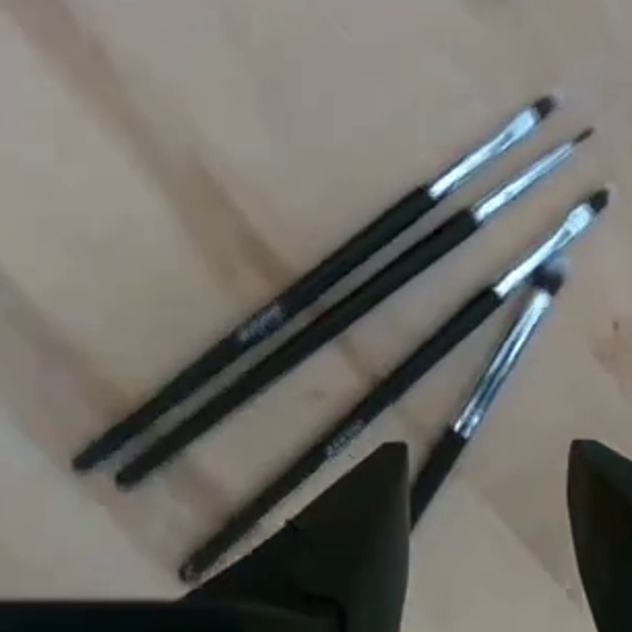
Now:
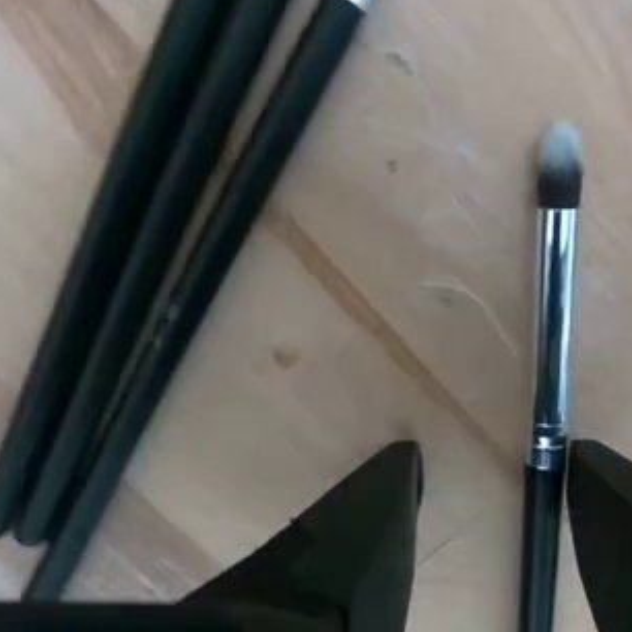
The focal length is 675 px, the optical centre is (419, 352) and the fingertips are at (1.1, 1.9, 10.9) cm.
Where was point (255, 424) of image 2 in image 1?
[282, 424]
